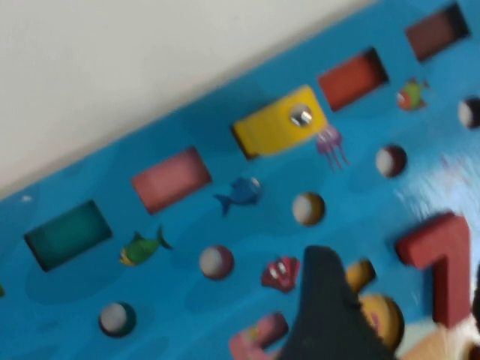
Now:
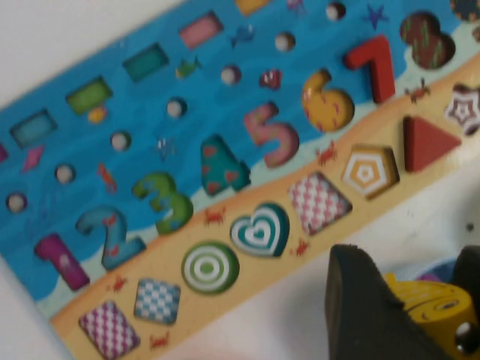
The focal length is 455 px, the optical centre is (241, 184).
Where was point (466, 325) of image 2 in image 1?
on the gripper
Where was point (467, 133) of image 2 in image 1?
out of view
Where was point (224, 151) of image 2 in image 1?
out of view
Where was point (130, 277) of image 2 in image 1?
out of view
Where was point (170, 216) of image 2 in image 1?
out of view
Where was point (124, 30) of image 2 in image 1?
[32, 171]
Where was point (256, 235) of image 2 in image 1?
out of view
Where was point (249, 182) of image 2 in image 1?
out of view
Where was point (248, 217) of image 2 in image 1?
out of view
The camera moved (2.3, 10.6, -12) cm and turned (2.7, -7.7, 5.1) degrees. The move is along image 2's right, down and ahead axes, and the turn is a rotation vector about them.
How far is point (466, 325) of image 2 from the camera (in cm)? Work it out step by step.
Match in image 1: it moves with the camera, so can't triangulate
Depth by eye: about 11.0 cm
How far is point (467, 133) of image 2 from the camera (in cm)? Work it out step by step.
Match in image 1: out of view, so can't triangulate
Depth by eye: about 29.4 cm
